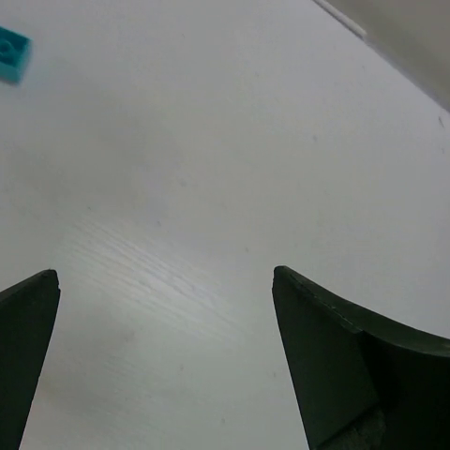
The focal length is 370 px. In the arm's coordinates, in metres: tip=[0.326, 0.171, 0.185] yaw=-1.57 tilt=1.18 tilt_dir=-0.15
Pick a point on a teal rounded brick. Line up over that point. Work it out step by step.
Teal rounded brick: at (4, 51)
Going straight down, the gripper lands at: (107, 305)
Offset right in the picture ≈ -0.094 m
Offset up in the picture ≈ 0.193 m
Picture right, in the arm's axes = (cos(yaw), sin(yaw)) = (cos(-1.57), sin(-1.57)) = (0.001, -1.000)
Picture up, in the arm's axes = (-sin(yaw), cos(yaw)) = (1.000, 0.001)
Move = offset right * picture right + offset up * picture up = -0.094 * (0.001, -1.000) + 0.193 * (1.000, 0.001) = (0.193, 0.094) m
New position = tip + move = (0.326, 0.171) + (0.193, 0.094) = (0.519, 0.265) m
Length of the move = sqrt(0.193^2 + 0.094^2) = 0.215 m
Lined up before the move (within 0.02 m)? 0.215 >= 0.02, so no
